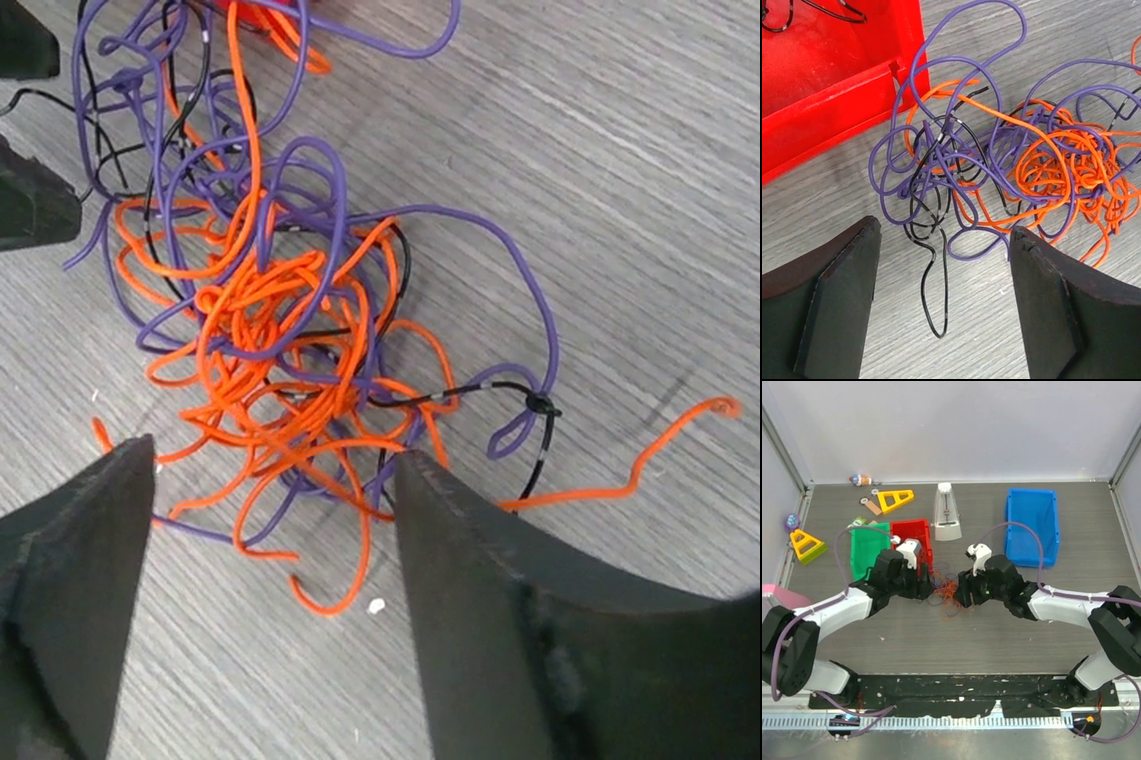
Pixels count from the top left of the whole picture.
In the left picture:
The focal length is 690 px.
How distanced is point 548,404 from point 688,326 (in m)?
0.040

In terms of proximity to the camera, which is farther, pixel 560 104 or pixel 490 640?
pixel 560 104

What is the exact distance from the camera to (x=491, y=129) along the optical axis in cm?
20.2

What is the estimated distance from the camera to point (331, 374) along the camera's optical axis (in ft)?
0.614

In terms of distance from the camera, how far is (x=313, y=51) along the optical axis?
21.3 centimetres

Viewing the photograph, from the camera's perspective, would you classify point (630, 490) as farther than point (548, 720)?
Yes

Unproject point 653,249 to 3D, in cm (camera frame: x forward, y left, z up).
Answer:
(19.2, -7.1, 3.5)

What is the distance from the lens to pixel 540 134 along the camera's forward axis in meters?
0.200

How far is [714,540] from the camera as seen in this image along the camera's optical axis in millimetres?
184

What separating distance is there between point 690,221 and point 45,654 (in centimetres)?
18.1

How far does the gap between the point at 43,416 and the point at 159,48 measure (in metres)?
0.133

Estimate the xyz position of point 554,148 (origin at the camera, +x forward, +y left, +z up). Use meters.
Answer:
(0.199, -0.048, 0.065)

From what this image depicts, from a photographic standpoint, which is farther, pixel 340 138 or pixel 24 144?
pixel 24 144

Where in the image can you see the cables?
(274,333)

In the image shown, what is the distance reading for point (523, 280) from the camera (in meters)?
0.198

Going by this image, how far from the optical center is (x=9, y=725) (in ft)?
0.222

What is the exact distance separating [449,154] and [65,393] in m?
0.147

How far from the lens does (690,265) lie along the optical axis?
0.190 metres
